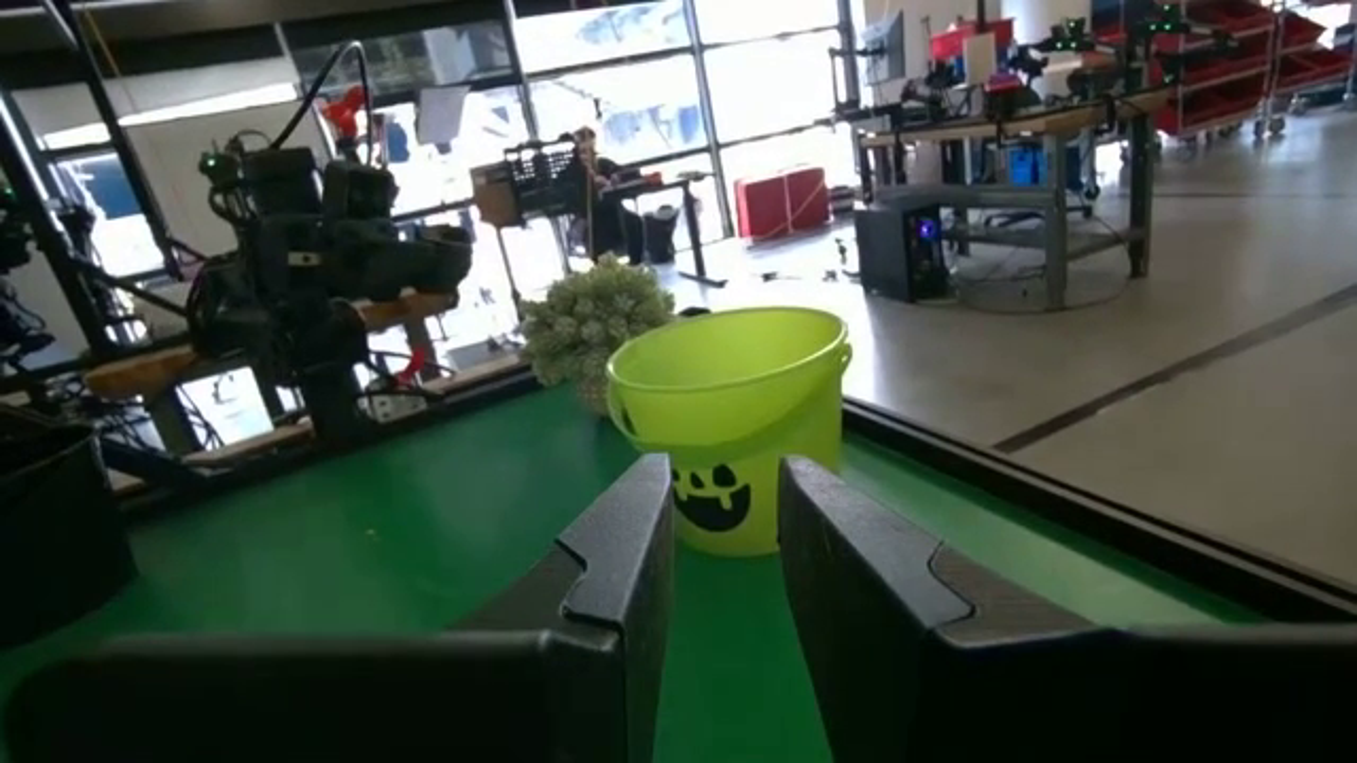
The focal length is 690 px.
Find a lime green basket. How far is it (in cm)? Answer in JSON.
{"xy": [760, 399], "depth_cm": 32.4}
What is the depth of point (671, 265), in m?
3.355
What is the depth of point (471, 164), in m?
3.503
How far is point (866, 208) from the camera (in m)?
3.037
